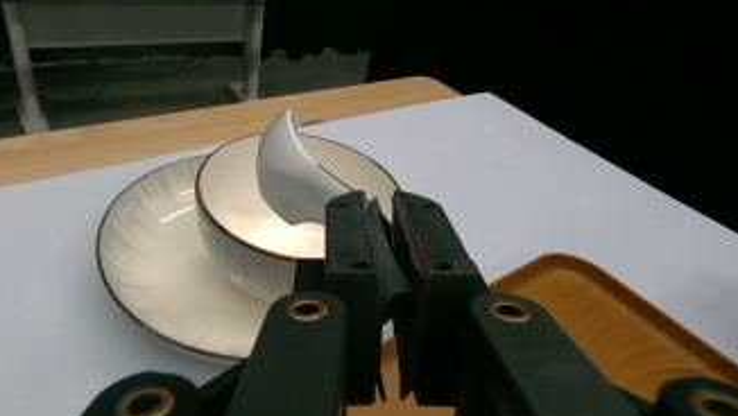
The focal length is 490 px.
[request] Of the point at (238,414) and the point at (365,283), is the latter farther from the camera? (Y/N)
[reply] Y.
